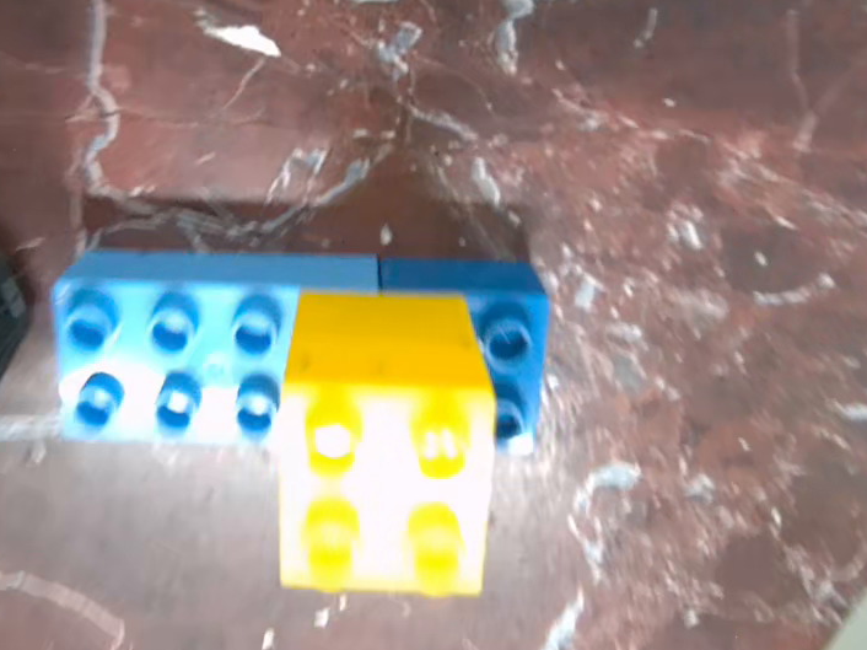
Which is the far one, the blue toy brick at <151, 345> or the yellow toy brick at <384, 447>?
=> blue toy brick
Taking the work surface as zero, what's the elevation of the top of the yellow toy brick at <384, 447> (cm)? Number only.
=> 6.0
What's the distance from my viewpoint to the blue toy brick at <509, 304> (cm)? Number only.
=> 16.2
